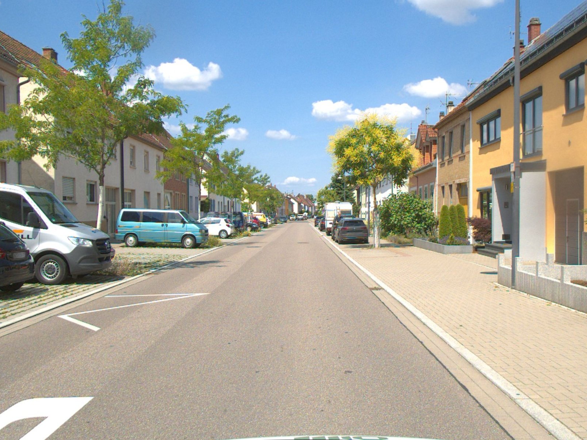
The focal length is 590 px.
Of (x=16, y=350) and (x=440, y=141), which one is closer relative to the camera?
(x=16, y=350)

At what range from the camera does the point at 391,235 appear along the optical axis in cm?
3514

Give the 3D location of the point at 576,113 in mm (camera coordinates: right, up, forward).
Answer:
(8518, 3058, 17622)

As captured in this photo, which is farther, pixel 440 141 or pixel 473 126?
pixel 440 141

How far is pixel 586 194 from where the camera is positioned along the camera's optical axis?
1696 cm

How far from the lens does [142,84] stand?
55.8 ft

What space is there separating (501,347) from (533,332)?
3.33 feet

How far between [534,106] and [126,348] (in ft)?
60.0

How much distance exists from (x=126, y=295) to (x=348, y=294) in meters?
4.68

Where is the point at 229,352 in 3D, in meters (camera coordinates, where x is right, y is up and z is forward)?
(-0.76, -1.50, 7.02)

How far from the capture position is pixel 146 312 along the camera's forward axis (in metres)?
10.2

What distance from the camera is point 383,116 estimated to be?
1087 inches

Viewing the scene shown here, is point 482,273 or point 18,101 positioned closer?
point 482,273

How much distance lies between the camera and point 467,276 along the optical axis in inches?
583

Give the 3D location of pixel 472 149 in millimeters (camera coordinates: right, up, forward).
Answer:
(8899, 3346, 29236)

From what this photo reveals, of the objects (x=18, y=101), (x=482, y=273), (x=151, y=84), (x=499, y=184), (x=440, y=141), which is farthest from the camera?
(x=440, y=141)

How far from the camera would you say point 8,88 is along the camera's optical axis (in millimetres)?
24784

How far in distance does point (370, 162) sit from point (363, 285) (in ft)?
48.8

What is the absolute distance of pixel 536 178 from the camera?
19900 mm

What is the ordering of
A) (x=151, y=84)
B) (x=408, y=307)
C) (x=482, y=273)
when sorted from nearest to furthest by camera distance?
(x=408, y=307) < (x=482, y=273) < (x=151, y=84)

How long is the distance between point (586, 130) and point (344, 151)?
12.7 m

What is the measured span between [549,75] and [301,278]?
11131 millimetres

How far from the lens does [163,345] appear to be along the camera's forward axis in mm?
7402
